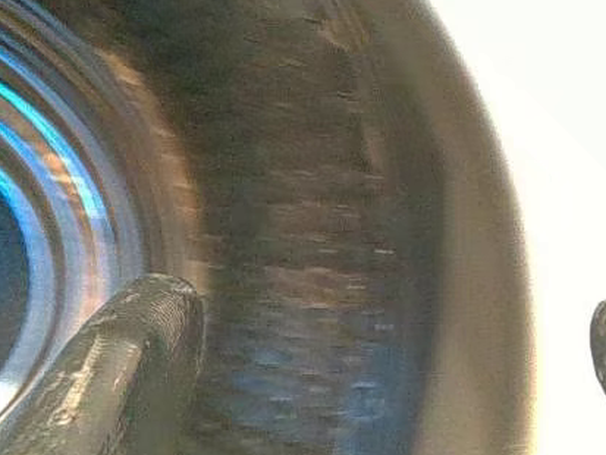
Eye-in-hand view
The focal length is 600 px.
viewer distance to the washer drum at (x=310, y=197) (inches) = 20
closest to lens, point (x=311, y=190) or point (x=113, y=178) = point (x=311, y=190)
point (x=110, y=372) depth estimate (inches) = 3
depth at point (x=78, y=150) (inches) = 24
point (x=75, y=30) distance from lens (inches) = 23
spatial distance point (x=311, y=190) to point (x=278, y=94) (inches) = 3
